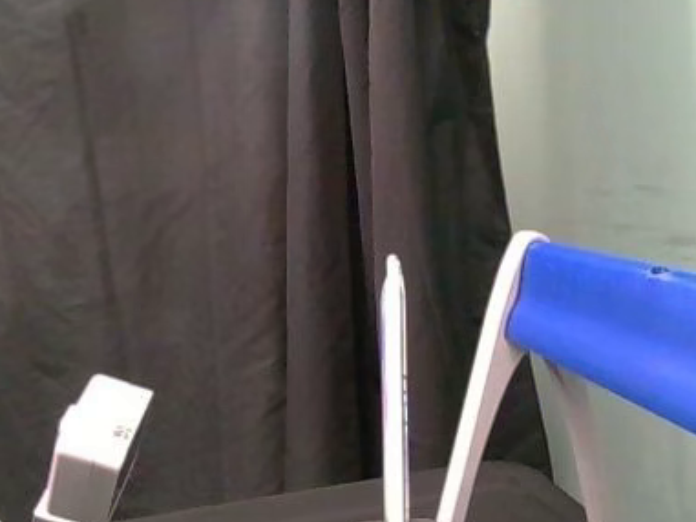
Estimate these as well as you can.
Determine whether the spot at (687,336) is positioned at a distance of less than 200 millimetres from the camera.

no

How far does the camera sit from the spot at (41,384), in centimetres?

It's 126.1 centimetres away.

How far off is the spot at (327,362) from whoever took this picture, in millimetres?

The camera is 1045 millimetres from the spot at (327,362).

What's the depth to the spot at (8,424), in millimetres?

Looks like 1282 millimetres.

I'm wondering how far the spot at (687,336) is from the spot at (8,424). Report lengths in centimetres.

roughly 125.1 centimetres

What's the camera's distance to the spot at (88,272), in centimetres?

121.9 centimetres.

